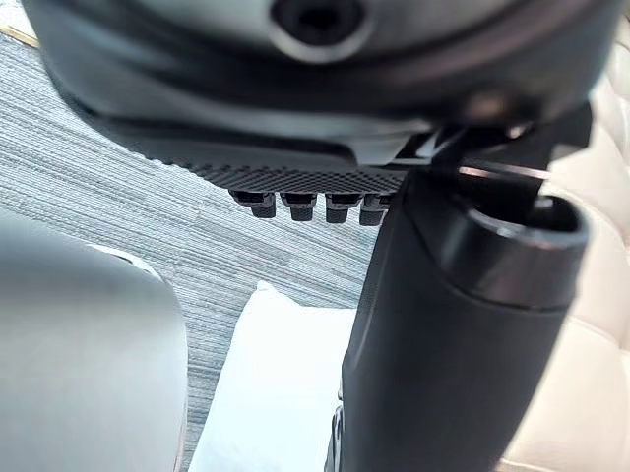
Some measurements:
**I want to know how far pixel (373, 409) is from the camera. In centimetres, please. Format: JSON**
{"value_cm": 7.1}

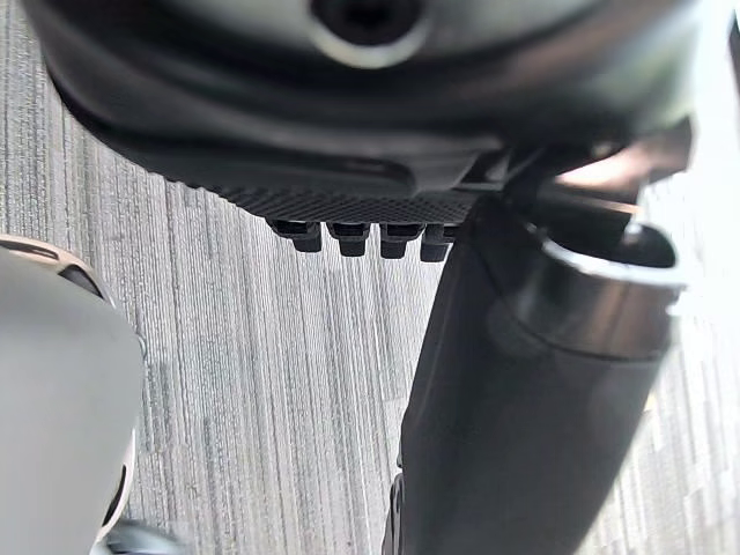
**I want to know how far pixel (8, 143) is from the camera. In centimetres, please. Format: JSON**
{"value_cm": 48.4}

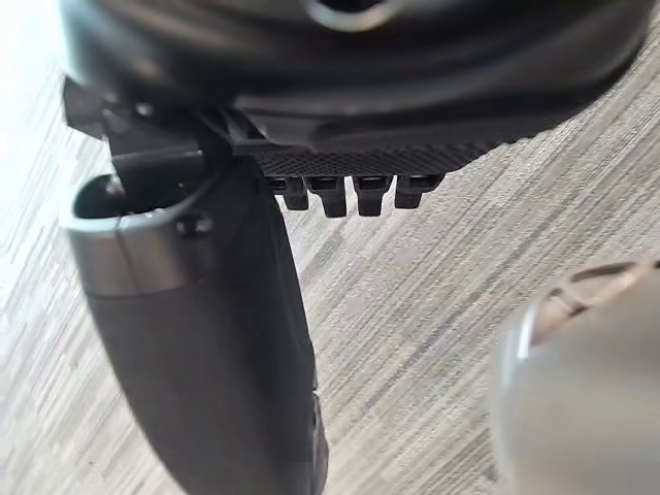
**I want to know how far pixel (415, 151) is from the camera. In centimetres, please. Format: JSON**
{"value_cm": 7.2}

